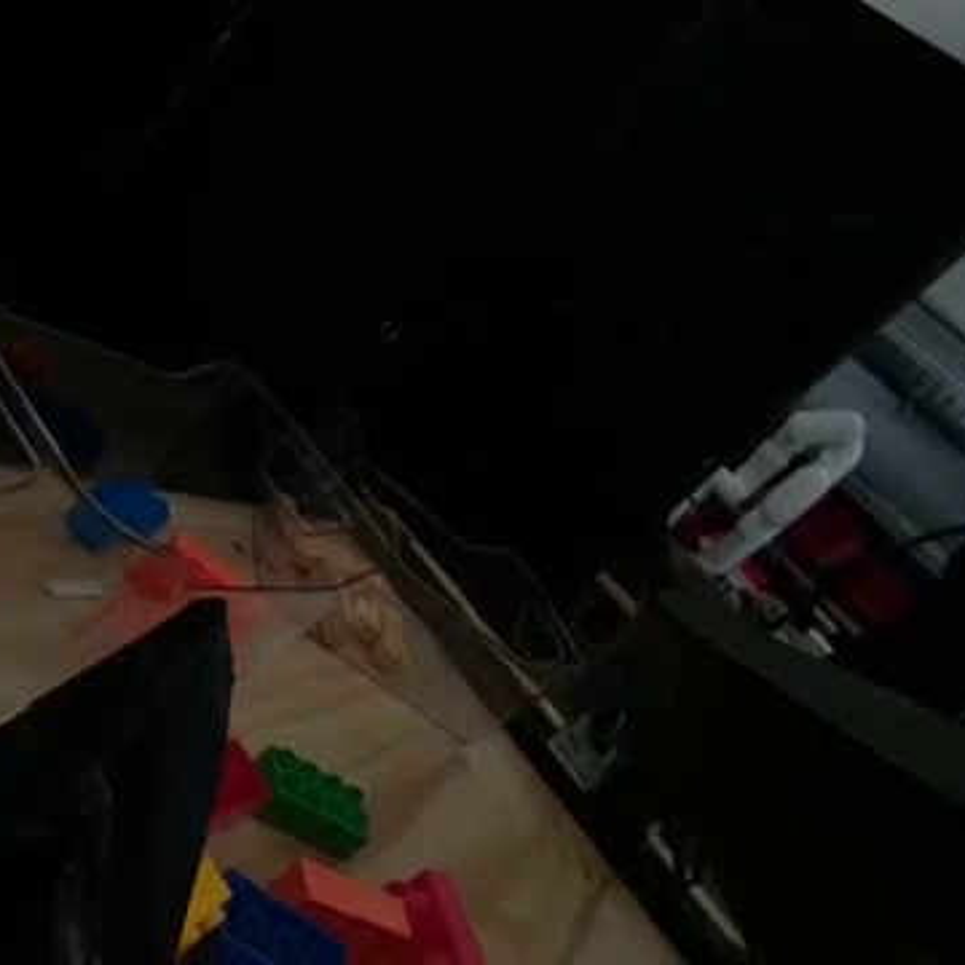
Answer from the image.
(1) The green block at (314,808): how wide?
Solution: 0.035 m
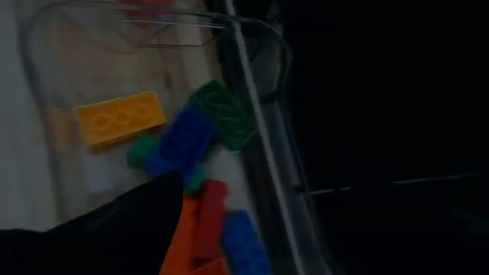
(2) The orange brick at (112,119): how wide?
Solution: 0.033 m
